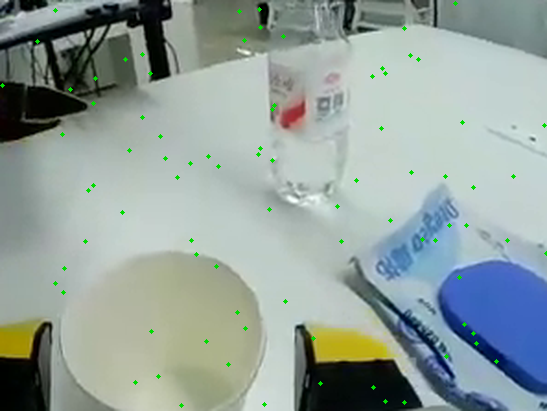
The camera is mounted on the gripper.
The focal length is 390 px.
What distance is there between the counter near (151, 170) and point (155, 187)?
The counter near (151, 170) and point (155, 187) sit about 3.1 cm from each other.
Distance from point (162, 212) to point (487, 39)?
Straight-line distance, point (487, 39) to point (162, 212): 106.9 cm.
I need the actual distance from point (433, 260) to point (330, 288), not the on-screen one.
The estimated distance from point (330, 288) to point (433, 260) is 7.2 cm.
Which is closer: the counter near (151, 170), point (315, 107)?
Measured from the camera, the closer of the counter near (151, 170) and point (315, 107) is point (315, 107).
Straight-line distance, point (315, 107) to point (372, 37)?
The vector from point (315, 107) to point (372, 37) has a length of 70.0 cm.
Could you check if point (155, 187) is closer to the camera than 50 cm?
Yes
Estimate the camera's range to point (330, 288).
The distance from the camera to point (330, 288) is 24.0 cm.
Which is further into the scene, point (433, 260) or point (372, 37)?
Comparing how far point (433, 260) and point (372, 37) are from the camera, the farther is point (372, 37).
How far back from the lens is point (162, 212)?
The distance between the lens and point (162, 212) is 30.2 cm.
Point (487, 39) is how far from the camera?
Point (487, 39) has a depth from the camera of 93.4 cm.
